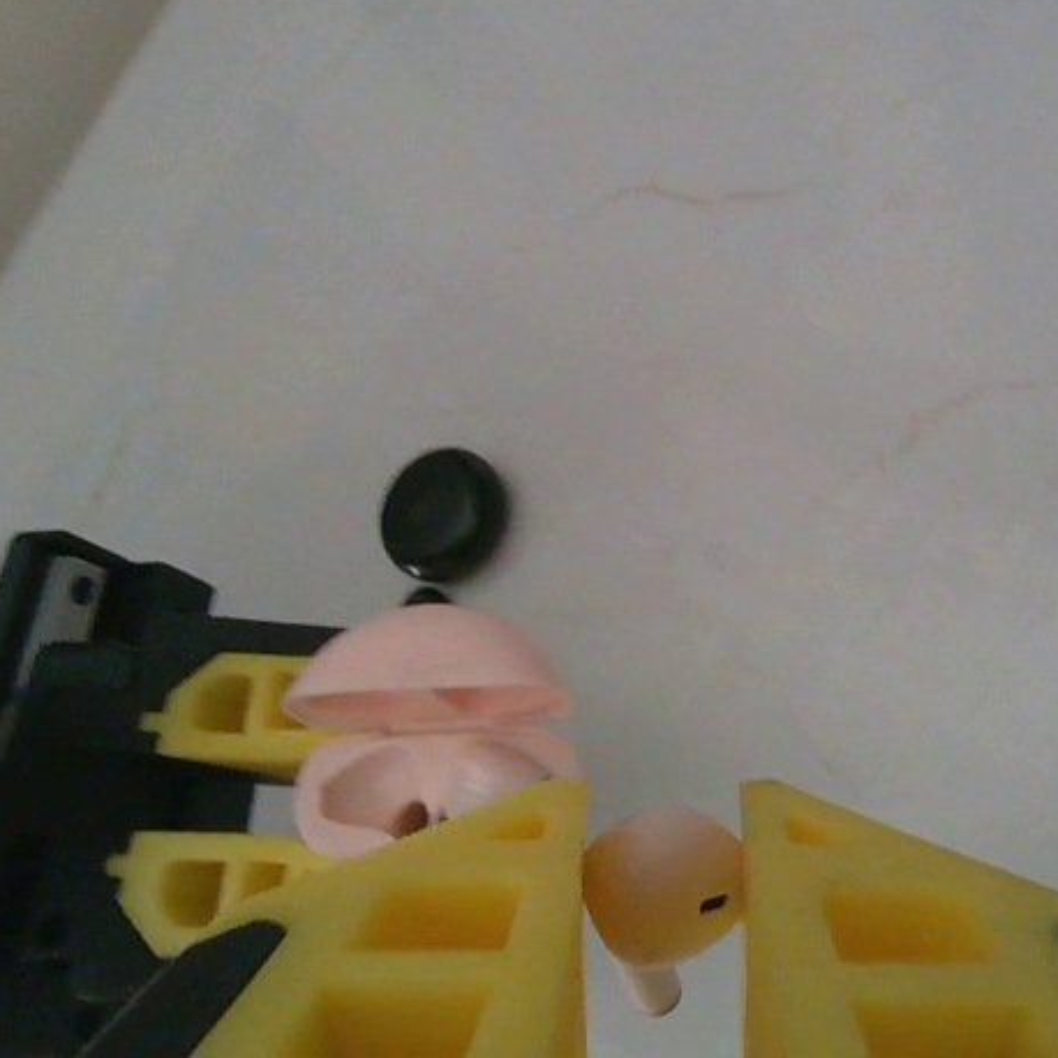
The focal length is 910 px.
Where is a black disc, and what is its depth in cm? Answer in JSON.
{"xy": [446, 509], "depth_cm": 31.6}
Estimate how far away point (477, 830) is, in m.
0.08
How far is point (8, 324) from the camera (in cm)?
52.0
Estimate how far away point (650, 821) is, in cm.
8.7
